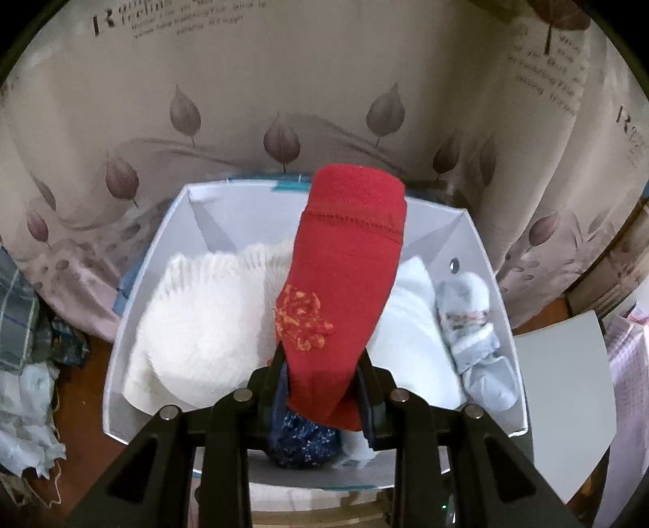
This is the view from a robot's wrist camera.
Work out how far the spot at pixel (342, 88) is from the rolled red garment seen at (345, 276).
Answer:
29.3 centimeters
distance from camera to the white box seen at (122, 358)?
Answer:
12.1 centimeters
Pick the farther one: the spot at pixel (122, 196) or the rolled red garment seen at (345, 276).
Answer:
the spot at pixel (122, 196)
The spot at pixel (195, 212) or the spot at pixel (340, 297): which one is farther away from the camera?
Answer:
the spot at pixel (195, 212)
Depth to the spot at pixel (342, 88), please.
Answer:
25.3 centimeters
